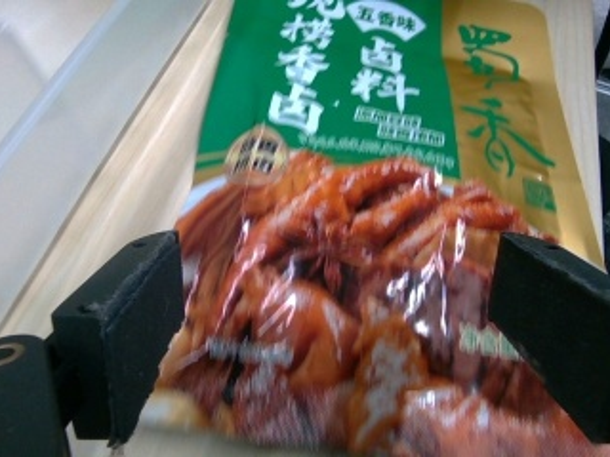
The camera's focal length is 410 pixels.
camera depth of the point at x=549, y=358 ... 8 centimetres
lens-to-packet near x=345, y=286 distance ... 13 centimetres
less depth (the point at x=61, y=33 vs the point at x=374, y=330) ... the point at x=374, y=330
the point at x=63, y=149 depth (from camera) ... 12 centimetres
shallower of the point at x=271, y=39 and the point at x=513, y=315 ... the point at x=513, y=315
